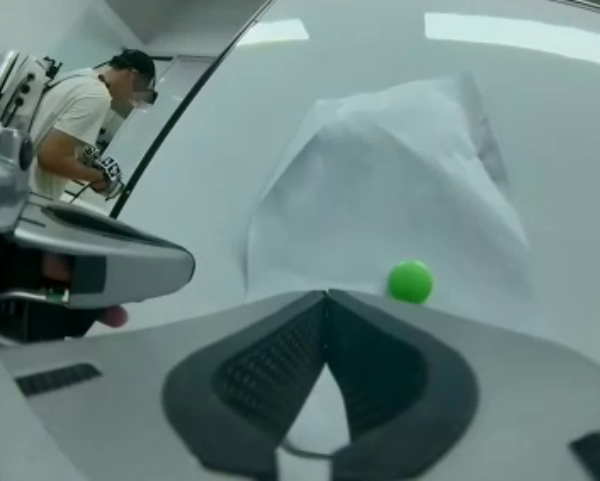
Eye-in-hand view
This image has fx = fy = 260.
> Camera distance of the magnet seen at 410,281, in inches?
6.4 inches
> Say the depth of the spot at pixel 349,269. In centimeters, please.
18.7 centimeters
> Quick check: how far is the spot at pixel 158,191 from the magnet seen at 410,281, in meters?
0.289 meters
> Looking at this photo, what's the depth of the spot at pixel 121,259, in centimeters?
11.7 centimeters
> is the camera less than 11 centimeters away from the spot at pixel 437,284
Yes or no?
No
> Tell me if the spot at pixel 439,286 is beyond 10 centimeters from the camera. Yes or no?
Yes
